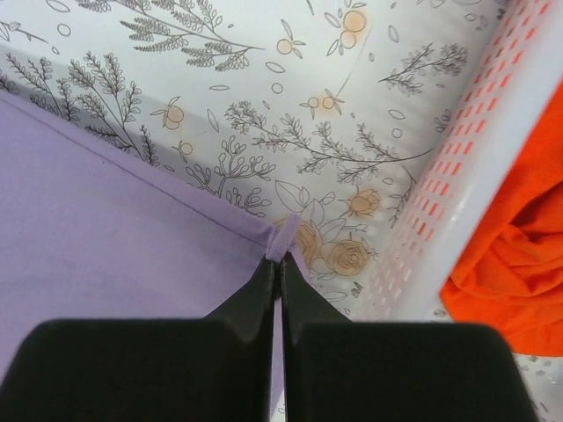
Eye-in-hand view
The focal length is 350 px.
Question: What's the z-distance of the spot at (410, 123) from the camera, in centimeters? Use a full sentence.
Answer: In camera coordinates, the spot at (410, 123) has a depth of 21.5 centimeters.

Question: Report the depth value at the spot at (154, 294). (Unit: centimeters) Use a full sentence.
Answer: The estimated depth of the spot at (154, 294) from the camera is 22.8 centimeters.

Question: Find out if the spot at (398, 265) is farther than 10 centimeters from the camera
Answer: Yes

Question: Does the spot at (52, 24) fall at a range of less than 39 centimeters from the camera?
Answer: Yes

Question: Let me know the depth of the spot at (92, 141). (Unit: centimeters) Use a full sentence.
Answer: The spot at (92, 141) sits 19.6 centimeters from the camera.

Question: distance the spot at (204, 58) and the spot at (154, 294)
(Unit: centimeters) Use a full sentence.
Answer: The distance from the spot at (204, 58) to the spot at (154, 294) is 15.0 centimeters.

